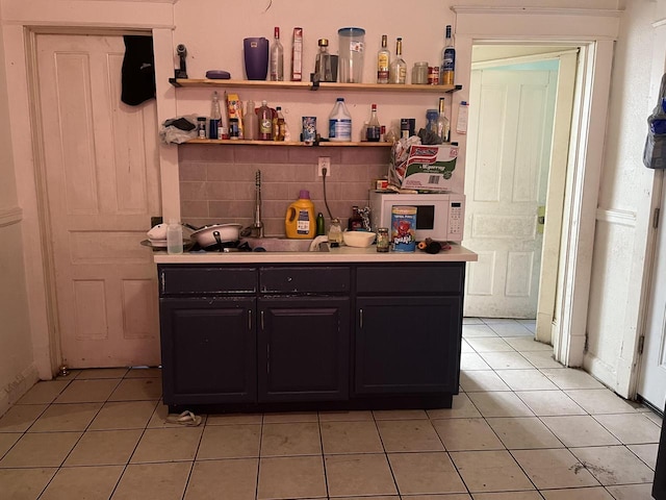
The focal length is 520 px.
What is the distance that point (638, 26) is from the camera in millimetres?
2908

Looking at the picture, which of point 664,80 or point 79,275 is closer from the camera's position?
point 664,80

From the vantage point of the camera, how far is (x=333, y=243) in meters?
2.87

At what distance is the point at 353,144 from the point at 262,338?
3.98 feet

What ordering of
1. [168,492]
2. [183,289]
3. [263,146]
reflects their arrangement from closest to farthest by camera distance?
[168,492] → [183,289] → [263,146]

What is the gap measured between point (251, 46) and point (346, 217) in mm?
1109

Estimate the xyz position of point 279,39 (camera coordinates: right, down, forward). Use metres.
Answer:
(-0.31, -1.20, 2.95)

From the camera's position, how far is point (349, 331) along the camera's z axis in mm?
2645

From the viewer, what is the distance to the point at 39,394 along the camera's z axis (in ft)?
9.67

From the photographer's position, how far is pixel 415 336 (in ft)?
8.80

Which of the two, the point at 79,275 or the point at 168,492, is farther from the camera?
the point at 79,275

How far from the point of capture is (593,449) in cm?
244

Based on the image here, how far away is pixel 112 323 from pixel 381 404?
69.5 inches

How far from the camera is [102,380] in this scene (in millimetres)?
3129

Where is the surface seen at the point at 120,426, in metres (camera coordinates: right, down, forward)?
(-1.07, 0.89, 2.61)

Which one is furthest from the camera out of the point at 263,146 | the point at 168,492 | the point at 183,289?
the point at 263,146

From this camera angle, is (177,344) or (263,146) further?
(263,146)

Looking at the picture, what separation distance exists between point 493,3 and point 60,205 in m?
2.83

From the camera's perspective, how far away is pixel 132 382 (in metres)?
3.10

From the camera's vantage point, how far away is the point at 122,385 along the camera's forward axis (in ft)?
10.0

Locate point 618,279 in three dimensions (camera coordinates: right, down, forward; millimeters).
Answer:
(1689, 175, 3057)

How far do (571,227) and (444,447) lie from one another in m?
1.71

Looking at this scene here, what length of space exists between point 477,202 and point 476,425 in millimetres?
2050
